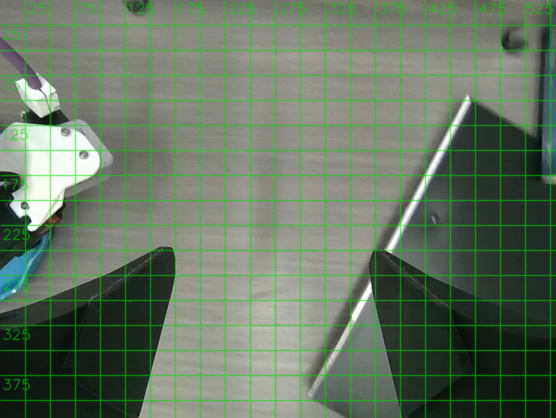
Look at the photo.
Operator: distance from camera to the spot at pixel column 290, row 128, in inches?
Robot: Approximately 14.0 inches.
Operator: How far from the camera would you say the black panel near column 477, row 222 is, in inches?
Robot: Approximately 13.3 inches.
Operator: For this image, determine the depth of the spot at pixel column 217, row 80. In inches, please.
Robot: Approximately 14.2 inches.
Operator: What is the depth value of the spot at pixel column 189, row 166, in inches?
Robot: Approximately 14.1 inches.
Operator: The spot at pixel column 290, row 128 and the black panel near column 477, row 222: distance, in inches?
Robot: Approximately 7.9 inches.
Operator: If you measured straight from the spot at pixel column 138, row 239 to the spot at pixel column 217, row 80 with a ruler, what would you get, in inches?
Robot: Approximately 7.1 inches.
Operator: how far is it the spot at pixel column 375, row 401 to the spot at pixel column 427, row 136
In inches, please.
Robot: Approximately 10.1 inches.
